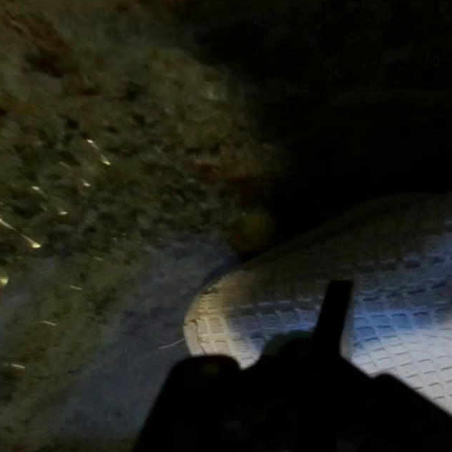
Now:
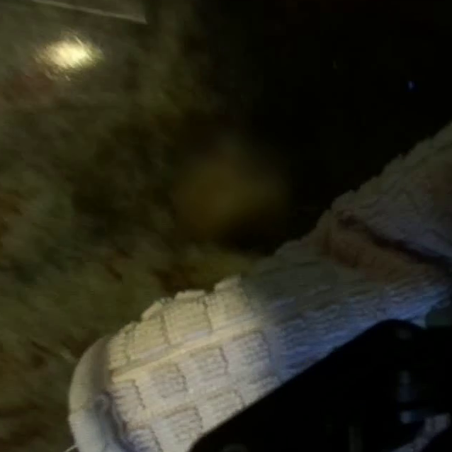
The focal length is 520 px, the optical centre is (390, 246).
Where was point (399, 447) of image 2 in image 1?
on the gripper
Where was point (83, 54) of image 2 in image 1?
out of view
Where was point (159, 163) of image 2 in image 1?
out of view
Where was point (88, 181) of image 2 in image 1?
out of view
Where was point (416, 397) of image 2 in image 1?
on the gripper
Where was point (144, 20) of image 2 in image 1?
out of view
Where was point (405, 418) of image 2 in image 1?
on the gripper
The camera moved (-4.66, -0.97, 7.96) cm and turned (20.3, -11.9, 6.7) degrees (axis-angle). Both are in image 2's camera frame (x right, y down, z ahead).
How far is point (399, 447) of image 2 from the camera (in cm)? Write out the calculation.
Same point in image 1: it moves with the camera, so can't triangulate
Depth ≈ 12.3 cm
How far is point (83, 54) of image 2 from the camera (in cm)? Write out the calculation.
Same point in image 1: out of view, so can't triangulate
Depth ≈ 19.3 cm
